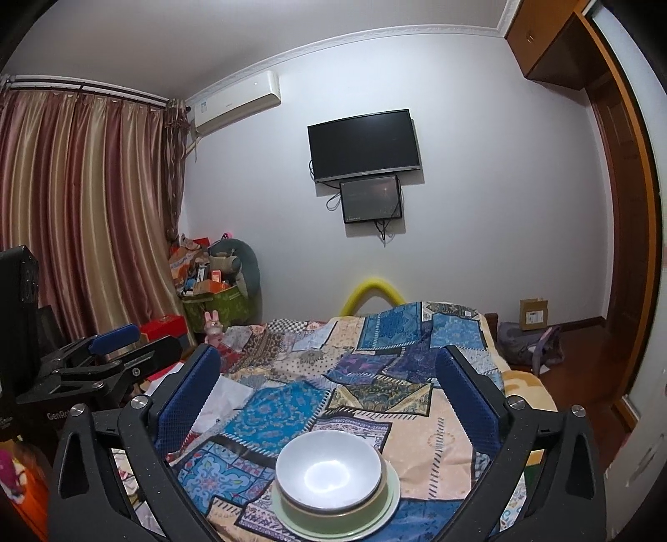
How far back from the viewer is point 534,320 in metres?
1.220

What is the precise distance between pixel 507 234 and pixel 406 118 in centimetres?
105.2

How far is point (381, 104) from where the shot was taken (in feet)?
4.966

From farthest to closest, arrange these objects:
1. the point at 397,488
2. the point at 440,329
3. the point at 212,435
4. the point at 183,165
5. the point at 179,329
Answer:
the point at 183,165 > the point at 179,329 > the point at 440,329 > the point at 212,435 > the point at 397,488

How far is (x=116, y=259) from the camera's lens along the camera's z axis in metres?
1.394

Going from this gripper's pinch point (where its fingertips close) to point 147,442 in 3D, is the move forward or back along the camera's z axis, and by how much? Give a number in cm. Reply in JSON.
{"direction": "back", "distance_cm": 8.0}

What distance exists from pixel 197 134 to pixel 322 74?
4.339ft

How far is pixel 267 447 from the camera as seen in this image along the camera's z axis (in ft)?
1.414

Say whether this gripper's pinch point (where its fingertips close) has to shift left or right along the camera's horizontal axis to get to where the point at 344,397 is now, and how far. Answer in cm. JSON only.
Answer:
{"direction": "right", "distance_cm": 4.4}

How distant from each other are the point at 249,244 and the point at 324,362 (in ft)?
4.801

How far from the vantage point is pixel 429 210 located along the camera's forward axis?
5.220 feet

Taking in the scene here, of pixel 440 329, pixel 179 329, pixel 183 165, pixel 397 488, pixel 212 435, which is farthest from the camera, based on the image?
pixel 183 165

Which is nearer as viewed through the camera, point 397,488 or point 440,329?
point 397,488

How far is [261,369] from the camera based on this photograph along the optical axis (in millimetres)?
1026

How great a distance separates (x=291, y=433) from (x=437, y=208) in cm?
158.5

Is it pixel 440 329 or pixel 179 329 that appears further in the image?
pixel 179 329

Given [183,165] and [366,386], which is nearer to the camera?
[366,386]

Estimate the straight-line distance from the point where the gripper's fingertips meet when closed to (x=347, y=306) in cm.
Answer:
175.5

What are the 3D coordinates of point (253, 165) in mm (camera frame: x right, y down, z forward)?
(-589, -908, 1900)

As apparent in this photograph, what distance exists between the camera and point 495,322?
1015 mm

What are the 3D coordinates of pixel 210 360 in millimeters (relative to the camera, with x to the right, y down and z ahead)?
(-51, 37, 103)

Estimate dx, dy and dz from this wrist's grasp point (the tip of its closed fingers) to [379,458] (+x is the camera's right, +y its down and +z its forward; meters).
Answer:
(0.073, 0.216, 0.161)

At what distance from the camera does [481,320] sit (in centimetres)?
86.9

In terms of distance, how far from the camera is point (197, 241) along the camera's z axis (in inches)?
84.28

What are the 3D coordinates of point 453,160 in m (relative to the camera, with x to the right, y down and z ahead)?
(0.859, -0.787, 1.464)

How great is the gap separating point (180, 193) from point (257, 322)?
1415 millimetres

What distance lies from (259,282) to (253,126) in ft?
4.387
